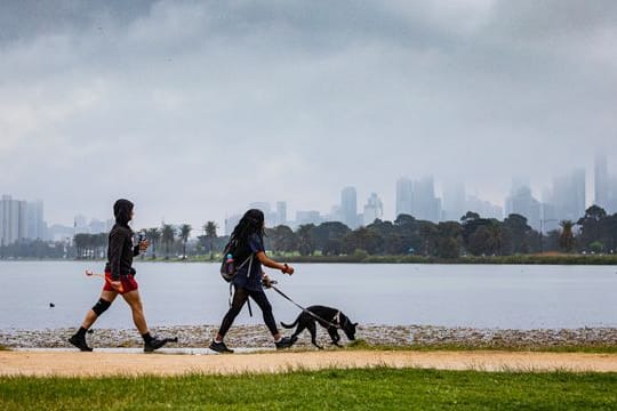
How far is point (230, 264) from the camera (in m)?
14.38
